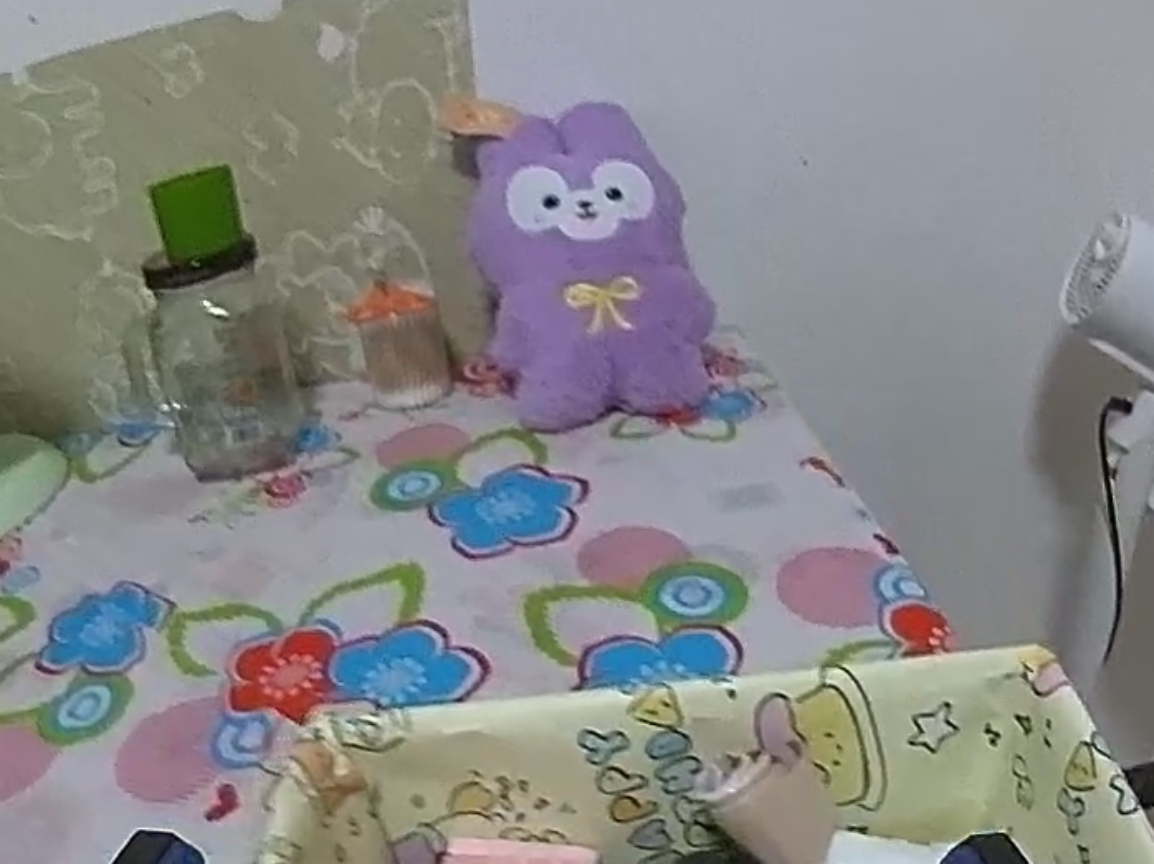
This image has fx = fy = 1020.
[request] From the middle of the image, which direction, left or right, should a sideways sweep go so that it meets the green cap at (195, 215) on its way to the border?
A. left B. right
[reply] A. left
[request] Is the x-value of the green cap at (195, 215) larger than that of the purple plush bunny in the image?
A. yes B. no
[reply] B. no
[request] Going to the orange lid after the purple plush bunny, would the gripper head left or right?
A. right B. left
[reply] B. left
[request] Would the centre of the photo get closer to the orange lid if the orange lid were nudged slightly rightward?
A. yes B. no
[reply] A. yes
